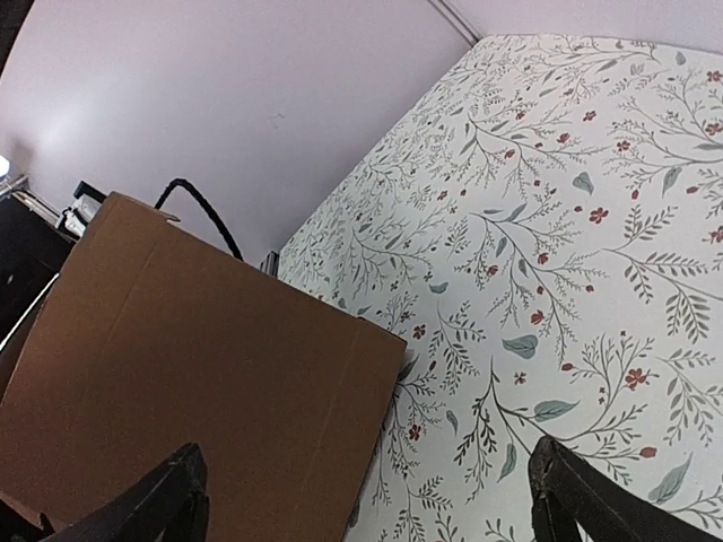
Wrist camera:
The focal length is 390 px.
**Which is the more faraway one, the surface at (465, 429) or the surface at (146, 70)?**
The farther one is the surface at (146, 70).

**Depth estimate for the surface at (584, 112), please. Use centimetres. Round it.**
About 35 cm from the camera.

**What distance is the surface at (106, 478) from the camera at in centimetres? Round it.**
Depth: 19 cm.

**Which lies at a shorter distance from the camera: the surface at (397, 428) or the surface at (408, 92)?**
The surface at (397, 428), it seems.

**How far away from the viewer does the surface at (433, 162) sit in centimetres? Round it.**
Its depth is about 56 cm.

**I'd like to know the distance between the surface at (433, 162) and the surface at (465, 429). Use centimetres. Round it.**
Around 41 cm, point to point.

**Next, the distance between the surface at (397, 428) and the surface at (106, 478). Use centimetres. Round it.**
roughly 24 cm

